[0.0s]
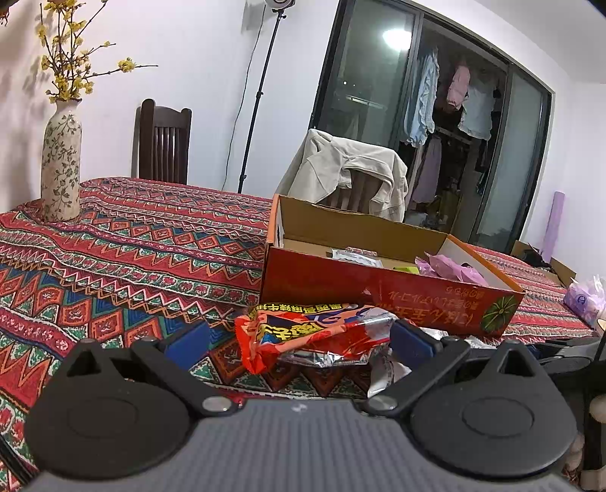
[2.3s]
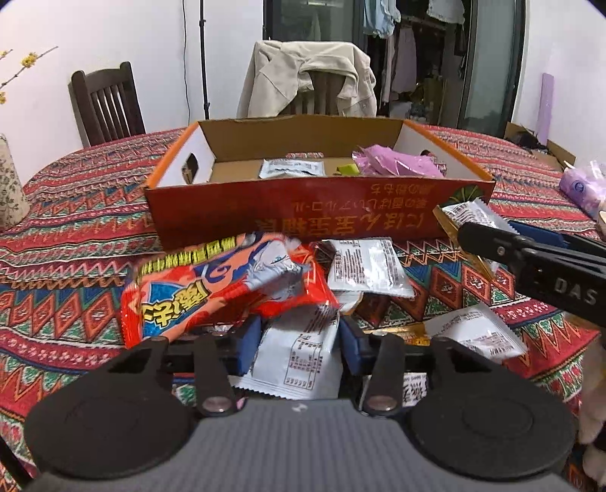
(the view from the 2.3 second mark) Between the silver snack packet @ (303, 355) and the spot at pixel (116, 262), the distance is 0.209 m.
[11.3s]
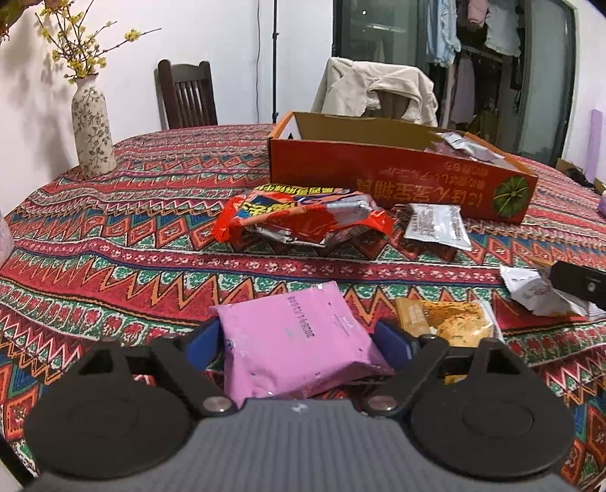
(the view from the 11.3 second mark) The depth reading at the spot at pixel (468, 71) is 2.399 m.
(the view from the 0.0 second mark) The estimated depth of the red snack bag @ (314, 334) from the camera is 0.180 m.
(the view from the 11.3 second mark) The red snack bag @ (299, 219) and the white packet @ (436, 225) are 0.126 m apart.
